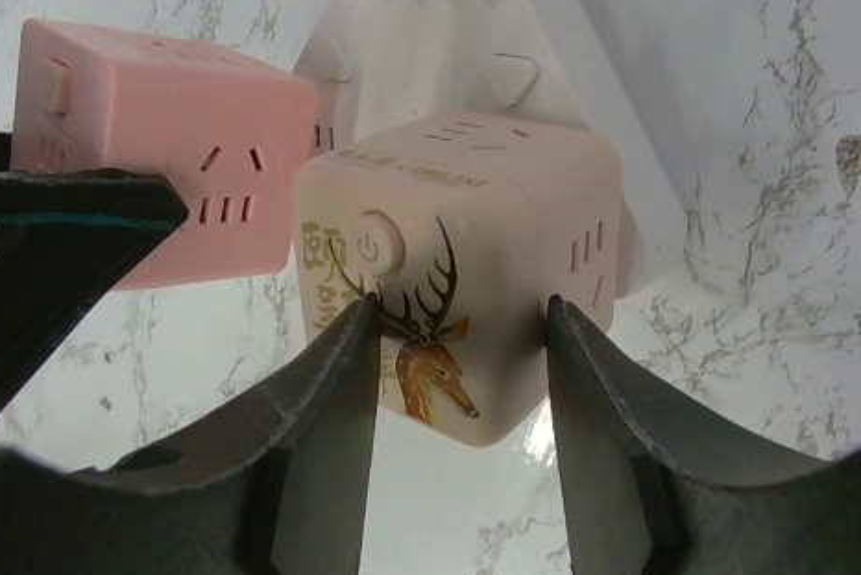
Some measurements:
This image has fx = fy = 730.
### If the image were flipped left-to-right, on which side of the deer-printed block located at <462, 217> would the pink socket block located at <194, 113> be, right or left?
Right.

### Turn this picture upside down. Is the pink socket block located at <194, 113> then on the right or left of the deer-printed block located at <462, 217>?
Right.

